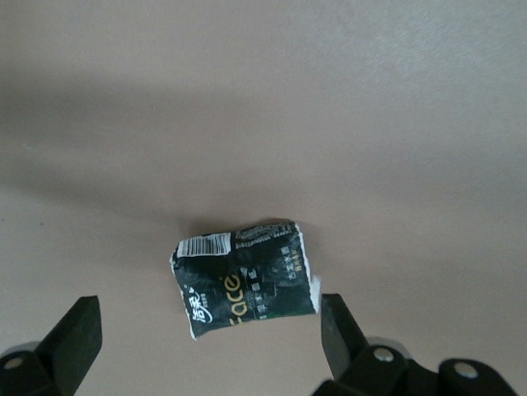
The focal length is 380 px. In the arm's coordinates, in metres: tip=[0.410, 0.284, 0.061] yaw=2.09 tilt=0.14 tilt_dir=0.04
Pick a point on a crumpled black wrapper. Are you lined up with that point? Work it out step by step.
Crumpled black wrapper: pixel (245, 278)
Spot straight below the gripper: (218, 263)
Error right in the picture ~ 0.014 m
Error up in the picture ~ -0.006 m
Picture right, in the arm's axes = (cos(yaw), sin(yaw)) = (cos(2.09), sin(2.09)) = (-0.496, 0.868)
Picture up, in the arm's axes = (-sin(yaw), cos(yaw)) = (-0.868, -0.496)
Move = error right * picture right + error up * picture up = 0.014 * (-0.496, 0.868) + (-0.006) * (-0.868, -0.496) = (-0.002, 0.015) m
Target = tip + move = (0.410, 0.284) + (-0.002, 0.015) = (0.408, 0.299) m
Distance to move = sqrt((-0.002)**2 + 0.015**2) = 0.015 m
Lined up (within 0.02 m)? 0.015 < 0.02, so yes
